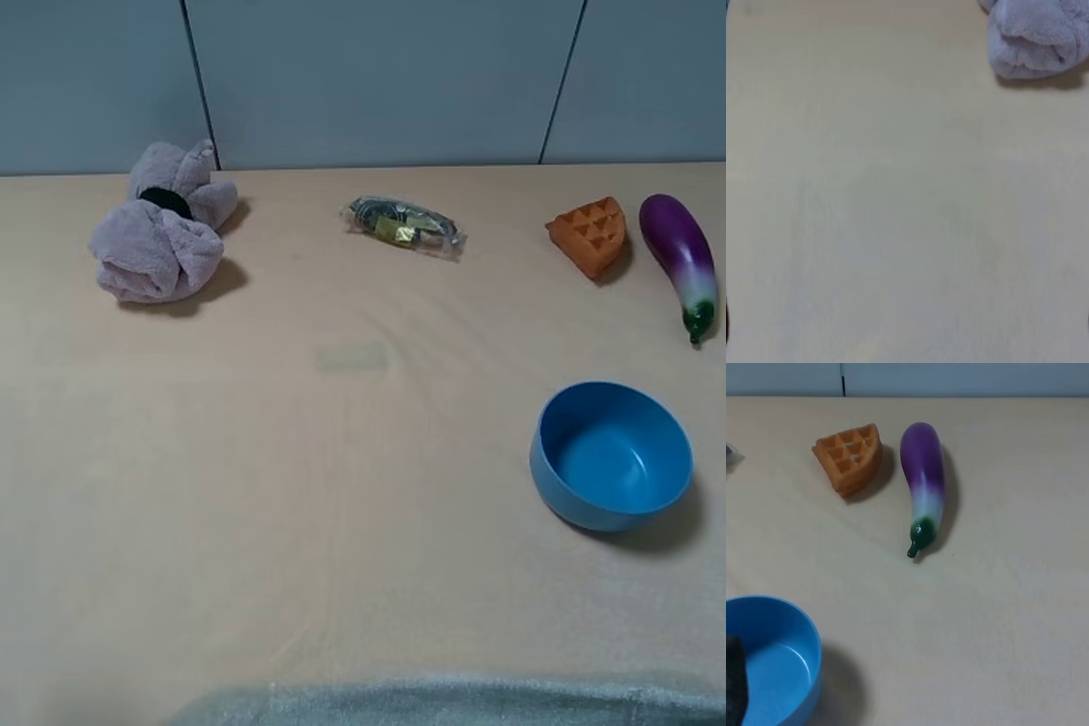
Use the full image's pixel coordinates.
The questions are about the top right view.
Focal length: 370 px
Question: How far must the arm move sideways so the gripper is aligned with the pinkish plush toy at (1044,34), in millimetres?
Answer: Roughly 159 millimetres to the right for the pinkish plush toy at (1044,34).

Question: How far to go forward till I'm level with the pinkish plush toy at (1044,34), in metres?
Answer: Around 0.309 metres to go.

